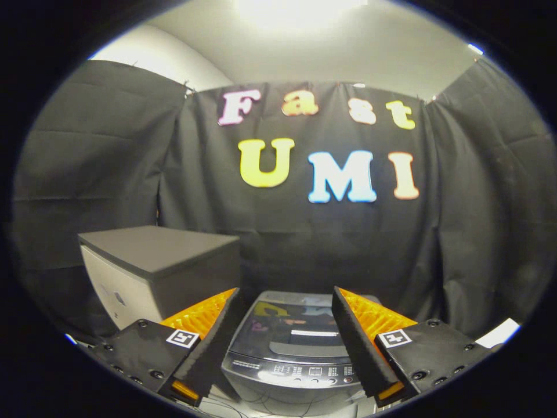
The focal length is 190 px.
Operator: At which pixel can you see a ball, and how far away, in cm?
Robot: This photo doesn't show any ball.
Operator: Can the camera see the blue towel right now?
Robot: Nope
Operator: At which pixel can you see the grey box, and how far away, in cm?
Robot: 159,270, 22.9cm
